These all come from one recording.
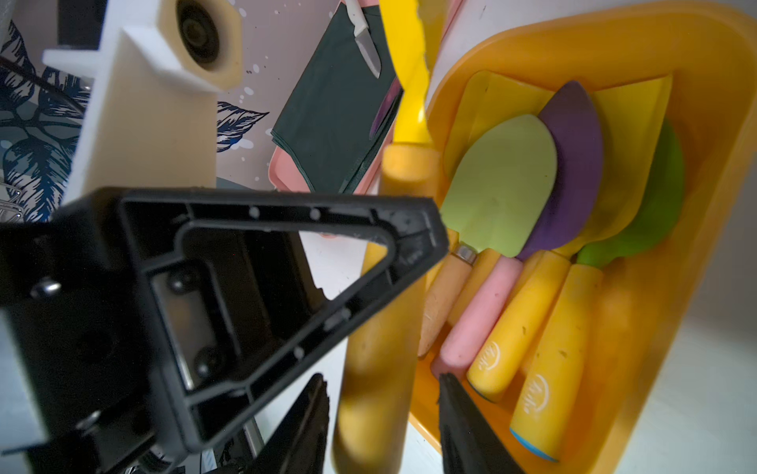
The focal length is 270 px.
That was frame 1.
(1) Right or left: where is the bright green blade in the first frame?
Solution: Right
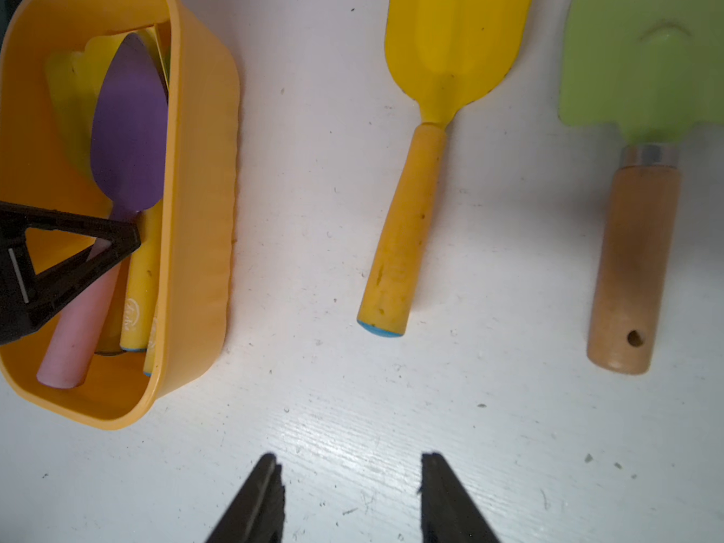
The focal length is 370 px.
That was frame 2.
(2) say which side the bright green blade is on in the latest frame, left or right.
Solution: Right
